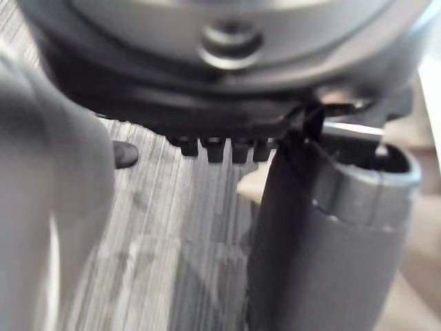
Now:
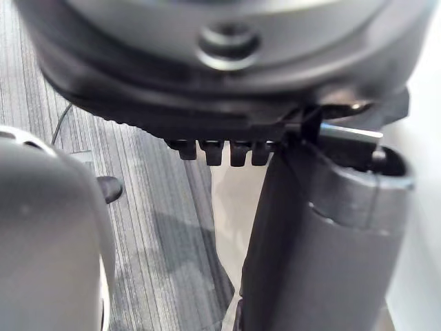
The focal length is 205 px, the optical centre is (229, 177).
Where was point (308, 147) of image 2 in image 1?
on the gripper
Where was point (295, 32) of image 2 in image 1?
moved
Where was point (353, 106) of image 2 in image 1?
moved
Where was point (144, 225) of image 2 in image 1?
hidden
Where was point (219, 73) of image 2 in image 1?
moved
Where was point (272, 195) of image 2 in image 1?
on the gripper
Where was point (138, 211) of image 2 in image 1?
hidden
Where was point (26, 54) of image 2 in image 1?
out of view
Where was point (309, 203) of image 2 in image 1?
on the gripper
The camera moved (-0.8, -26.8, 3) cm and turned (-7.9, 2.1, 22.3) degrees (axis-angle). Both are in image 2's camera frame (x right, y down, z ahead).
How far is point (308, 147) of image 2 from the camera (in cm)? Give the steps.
Same point in image 1: it moves with the camera, so can't triangulate
Estimated depth: about 4.9 cm
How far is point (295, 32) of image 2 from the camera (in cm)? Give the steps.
Same point in image 1: it moved, so can't triangulate
Estimated depth: about 3.8 cm
